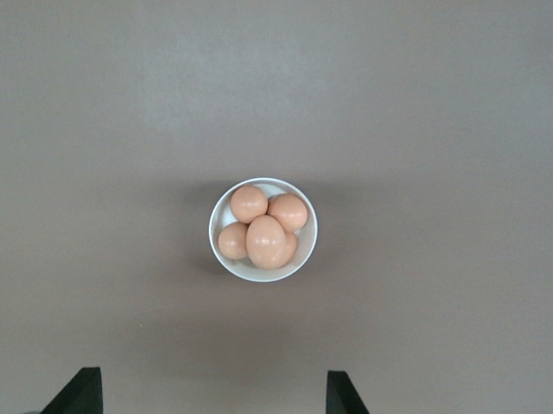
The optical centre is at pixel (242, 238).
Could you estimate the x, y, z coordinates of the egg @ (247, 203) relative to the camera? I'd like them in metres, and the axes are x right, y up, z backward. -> (0.005, 0.038, -0.407)
